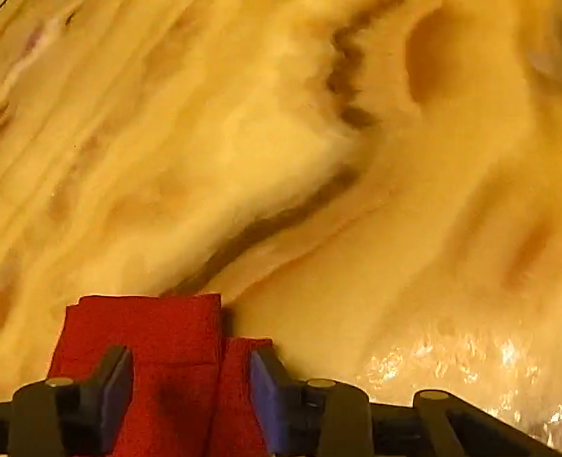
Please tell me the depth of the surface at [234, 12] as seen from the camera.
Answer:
26.4 cm
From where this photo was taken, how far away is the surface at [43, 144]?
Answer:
27.6 cm
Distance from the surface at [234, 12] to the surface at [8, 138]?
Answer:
17.1 cm
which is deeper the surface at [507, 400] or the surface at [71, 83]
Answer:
the surface at [71, 83]
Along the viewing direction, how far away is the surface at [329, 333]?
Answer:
16.5 cm
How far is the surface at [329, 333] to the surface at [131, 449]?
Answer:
7.2 cm
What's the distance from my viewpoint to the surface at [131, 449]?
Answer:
13.2 cm
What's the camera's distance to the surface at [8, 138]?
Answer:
30.4 cm
